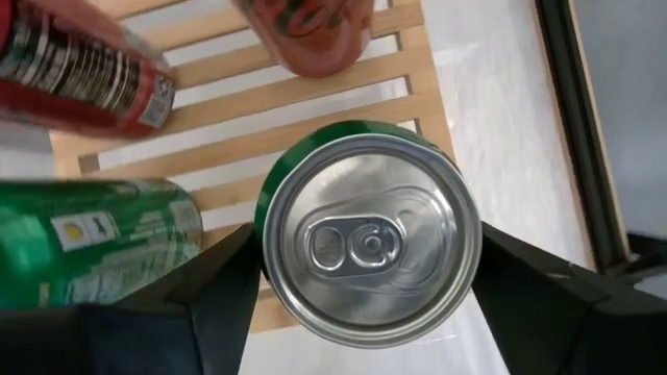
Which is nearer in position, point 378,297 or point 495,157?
point 378,297

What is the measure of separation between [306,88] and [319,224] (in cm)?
14.6

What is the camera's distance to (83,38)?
13.4cm

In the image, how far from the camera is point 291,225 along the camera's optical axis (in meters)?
0.089

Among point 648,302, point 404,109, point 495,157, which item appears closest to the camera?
point 648,302

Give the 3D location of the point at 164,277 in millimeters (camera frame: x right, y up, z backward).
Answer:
(-35, -18, -70)

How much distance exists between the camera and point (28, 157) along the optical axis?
0.409m

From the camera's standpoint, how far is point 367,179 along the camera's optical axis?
8.6 centimetres

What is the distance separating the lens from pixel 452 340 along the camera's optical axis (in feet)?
1.221

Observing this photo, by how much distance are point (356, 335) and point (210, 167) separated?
0.543 ft

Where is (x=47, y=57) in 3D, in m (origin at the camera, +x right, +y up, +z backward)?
(-0.103, 0.047, -0.121)

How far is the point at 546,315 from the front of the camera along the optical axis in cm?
7.1

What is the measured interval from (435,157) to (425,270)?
0.029 metres

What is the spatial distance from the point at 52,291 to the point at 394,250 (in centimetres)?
10.9

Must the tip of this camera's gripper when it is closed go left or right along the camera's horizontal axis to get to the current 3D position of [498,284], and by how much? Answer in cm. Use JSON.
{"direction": "right", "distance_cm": 3.2}

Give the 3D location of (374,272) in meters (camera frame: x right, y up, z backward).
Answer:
(0.011, -0.021, -0.086)

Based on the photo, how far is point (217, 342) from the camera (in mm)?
72

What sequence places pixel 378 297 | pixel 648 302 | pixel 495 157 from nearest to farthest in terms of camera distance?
pixel 648 302 < pixel 378 297 < pixel 495 157

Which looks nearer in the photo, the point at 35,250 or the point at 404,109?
the point at 35,250

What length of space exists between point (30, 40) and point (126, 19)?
12.6 cm

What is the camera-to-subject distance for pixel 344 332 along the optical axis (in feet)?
0.285

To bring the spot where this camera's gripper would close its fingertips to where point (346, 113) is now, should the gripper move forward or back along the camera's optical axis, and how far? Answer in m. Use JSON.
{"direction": "forward", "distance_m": 0.102}

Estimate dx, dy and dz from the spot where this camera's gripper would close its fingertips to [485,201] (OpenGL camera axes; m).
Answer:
(0.152, 0.005, -0.251)

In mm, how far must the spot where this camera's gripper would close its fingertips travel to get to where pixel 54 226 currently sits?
104

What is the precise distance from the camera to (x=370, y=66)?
0.685ft

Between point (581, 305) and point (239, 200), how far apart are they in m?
0.191

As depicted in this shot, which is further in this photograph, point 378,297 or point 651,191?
point 651,191
